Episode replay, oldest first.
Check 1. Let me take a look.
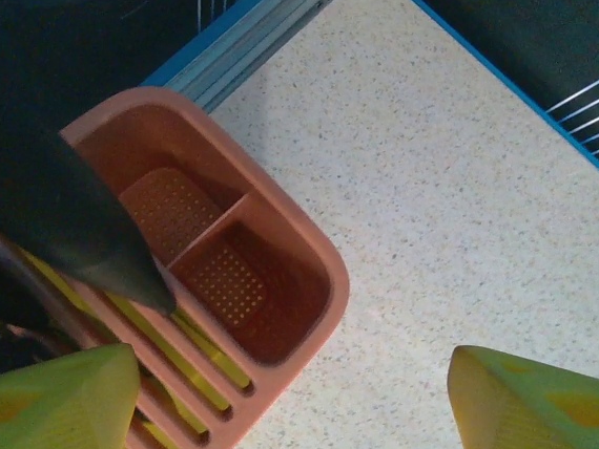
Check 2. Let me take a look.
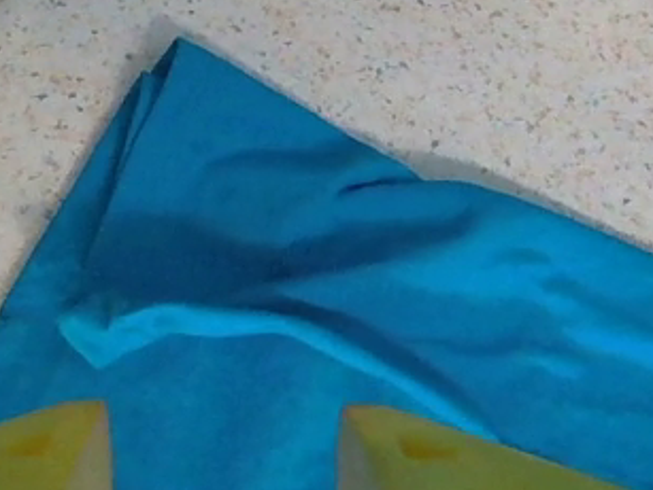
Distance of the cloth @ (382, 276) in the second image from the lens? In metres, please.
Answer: 0.304
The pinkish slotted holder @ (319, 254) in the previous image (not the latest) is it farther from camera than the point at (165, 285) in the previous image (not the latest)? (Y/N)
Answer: Y
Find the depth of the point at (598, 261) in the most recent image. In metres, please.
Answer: 0.348
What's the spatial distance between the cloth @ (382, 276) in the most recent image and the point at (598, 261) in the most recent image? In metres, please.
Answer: 0.098
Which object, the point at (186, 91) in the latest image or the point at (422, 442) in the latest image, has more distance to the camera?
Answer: point at (186, 91) in the latest image
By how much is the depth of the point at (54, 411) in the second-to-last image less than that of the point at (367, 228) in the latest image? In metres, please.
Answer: 0.247
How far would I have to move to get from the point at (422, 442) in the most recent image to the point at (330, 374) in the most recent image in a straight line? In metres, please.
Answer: 0.216
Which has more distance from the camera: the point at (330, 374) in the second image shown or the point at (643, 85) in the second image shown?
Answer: point at (643, 85) in the second image shown
